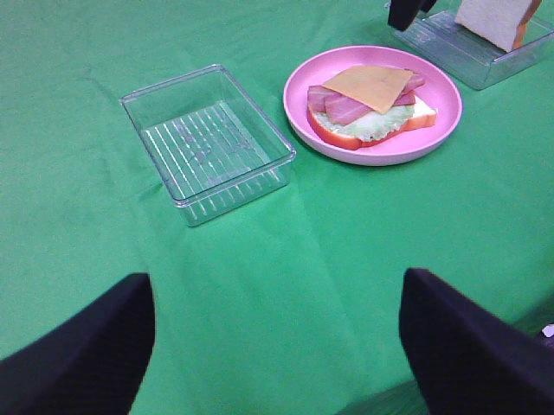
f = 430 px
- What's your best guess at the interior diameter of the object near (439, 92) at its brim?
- About 0.194m
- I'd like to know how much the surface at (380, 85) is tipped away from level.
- About 4 degrees
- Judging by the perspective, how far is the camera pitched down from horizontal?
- About 52 degrees
